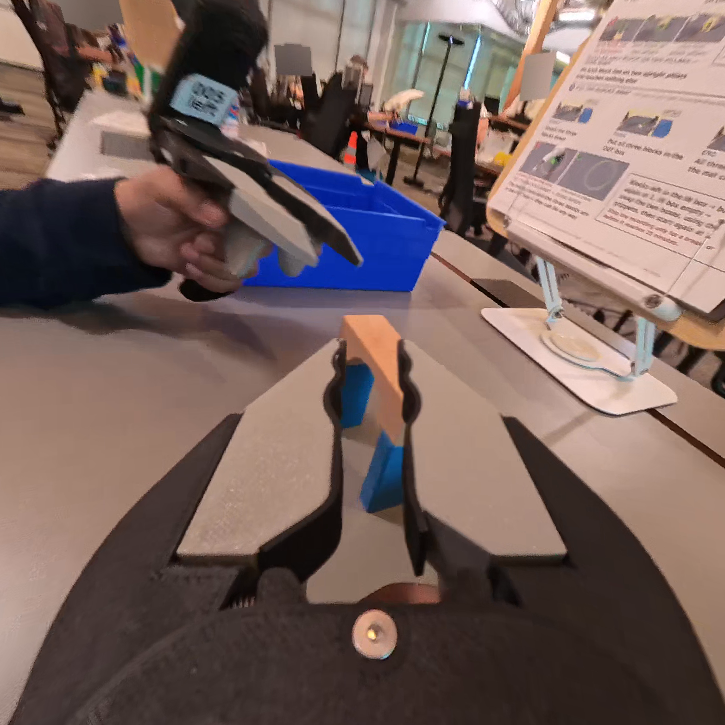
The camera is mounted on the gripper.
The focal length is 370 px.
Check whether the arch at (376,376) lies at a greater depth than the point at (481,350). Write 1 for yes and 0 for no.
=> 0
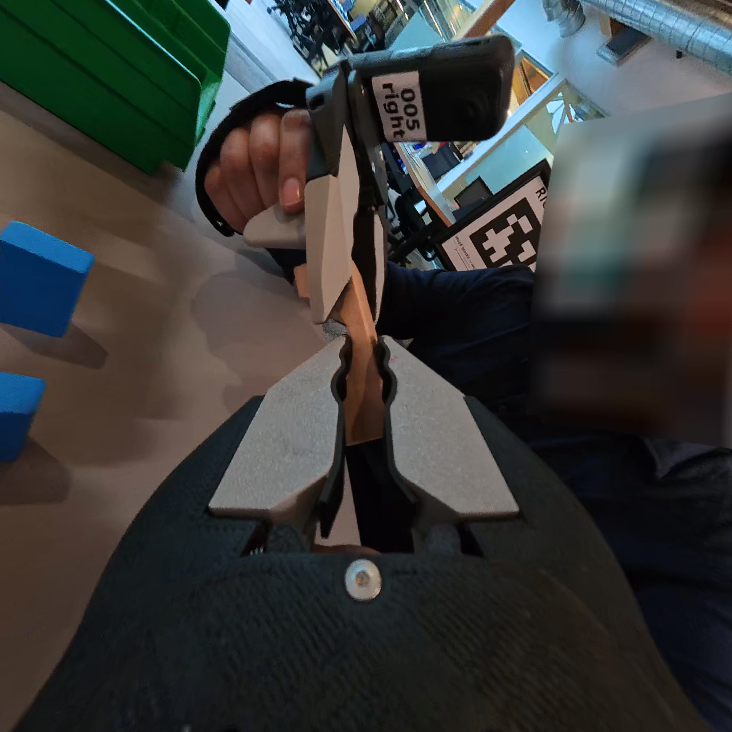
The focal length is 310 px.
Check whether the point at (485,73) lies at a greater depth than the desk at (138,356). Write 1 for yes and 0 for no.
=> 0
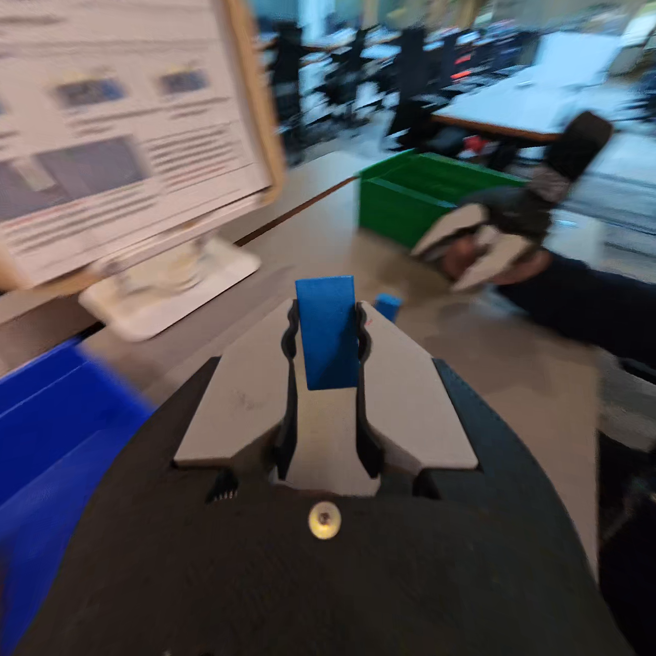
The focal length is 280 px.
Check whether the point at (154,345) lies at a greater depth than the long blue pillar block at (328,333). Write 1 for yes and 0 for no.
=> 1
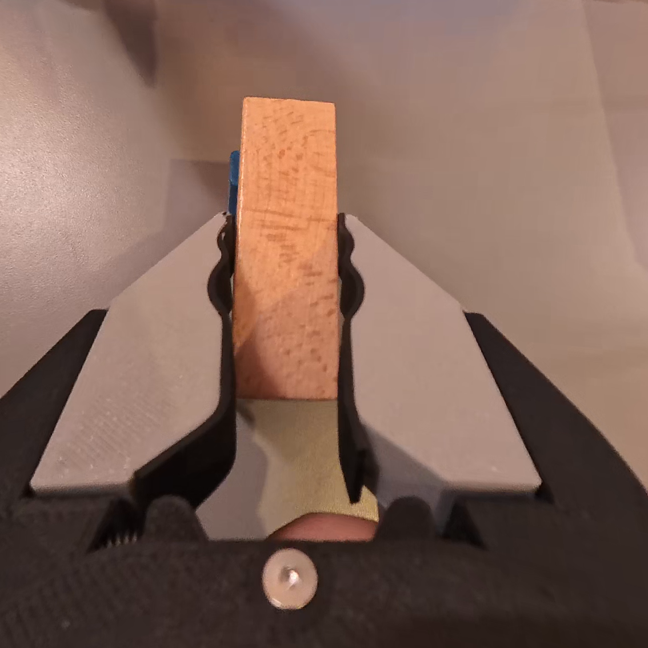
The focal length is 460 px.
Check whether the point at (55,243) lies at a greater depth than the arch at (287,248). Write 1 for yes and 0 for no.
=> 1
